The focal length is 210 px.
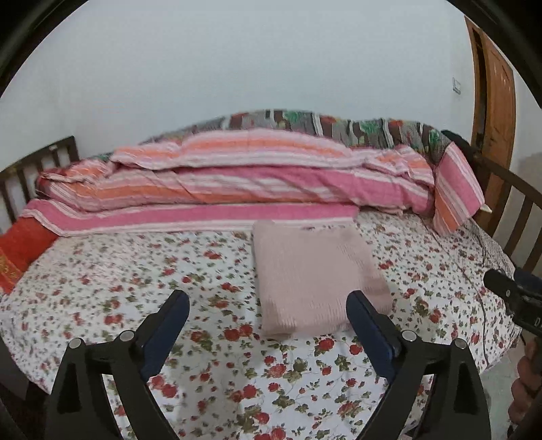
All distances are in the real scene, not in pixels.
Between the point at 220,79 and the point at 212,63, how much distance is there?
8.3 centimetres

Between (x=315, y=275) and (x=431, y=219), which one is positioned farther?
(x=431, y=219)

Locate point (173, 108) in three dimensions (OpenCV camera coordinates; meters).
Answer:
(-0.388, -0.524, 0.676)

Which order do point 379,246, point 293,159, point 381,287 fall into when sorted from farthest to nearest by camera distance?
1. point 293,159
2. point 379,246
3. point 381,287

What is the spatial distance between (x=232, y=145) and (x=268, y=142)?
0.327 ft

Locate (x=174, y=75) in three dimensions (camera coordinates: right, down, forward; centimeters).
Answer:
(-38.0, -65.3, 59.7)

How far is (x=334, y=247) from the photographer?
38.6cm

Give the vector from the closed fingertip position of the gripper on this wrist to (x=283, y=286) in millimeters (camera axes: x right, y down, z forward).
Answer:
(23, 42, 176)

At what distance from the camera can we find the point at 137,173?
1.720ft

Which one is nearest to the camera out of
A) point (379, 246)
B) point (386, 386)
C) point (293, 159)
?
point (386, 386)

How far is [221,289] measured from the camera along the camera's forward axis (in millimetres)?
355

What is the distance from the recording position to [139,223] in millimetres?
520

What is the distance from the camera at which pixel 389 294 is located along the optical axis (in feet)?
0.865

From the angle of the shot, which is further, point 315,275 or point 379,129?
point 379,129

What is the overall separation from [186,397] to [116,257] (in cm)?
36.6

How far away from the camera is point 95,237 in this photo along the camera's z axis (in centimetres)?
47.0

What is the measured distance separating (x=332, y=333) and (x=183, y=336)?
0.218 metres

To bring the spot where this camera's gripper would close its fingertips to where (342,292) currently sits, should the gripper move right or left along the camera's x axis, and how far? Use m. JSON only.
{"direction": "right", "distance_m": 0.113}

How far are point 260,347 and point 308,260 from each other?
0.555ft

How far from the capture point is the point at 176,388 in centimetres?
20.3

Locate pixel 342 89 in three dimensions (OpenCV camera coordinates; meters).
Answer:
(0.283, -0.558, 0.616)

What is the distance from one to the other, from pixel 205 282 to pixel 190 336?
12.0 cm

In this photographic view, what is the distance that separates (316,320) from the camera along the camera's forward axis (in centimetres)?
25.7

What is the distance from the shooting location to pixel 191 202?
57.6cm

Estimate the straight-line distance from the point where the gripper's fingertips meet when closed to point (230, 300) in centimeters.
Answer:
22.1

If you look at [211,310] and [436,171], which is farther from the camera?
[436,171]

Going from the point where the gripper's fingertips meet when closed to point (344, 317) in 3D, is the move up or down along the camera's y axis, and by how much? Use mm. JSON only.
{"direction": "down", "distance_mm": 79}
